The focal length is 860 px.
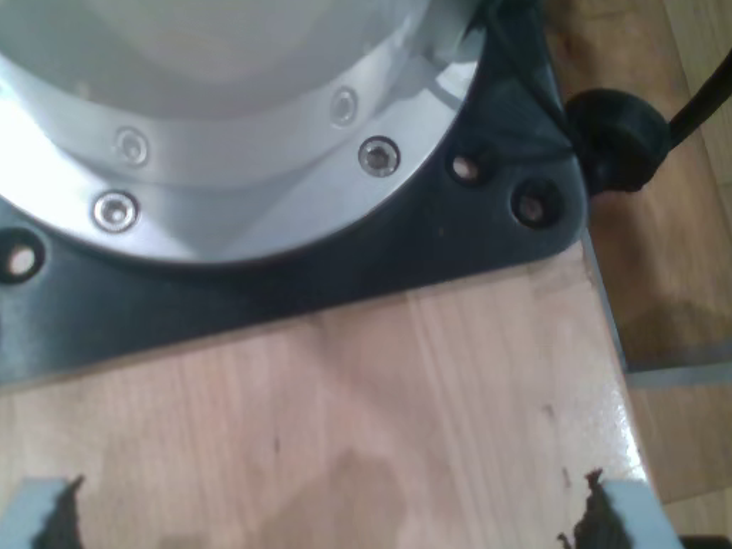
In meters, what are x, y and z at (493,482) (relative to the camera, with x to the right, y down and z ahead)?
(0.028, 0.046, 0.193)

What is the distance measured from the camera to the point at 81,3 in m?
0.077

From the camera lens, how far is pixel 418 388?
7.63 inches

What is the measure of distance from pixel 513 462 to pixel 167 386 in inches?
3.08

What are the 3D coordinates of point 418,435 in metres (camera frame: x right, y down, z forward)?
(0.012, 0.036, 0.192)

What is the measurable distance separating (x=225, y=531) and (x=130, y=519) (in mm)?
20

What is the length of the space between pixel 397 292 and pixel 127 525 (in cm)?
7.5

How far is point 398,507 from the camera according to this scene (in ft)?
0.622

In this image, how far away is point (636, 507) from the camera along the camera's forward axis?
0.118 m

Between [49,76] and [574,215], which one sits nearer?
[49,76]

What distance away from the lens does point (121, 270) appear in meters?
0.174

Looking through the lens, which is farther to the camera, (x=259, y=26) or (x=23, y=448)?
(x=23, y=448)

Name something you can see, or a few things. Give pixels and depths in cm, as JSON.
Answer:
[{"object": "black plate", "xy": [240, 289], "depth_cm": 16.7}]

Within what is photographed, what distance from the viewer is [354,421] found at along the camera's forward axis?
19.1 centimetres

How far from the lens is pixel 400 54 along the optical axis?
11.4 cm

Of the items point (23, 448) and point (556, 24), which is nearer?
point (23, 448)

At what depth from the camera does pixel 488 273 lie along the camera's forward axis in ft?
0.655

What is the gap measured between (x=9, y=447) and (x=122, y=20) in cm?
12.7
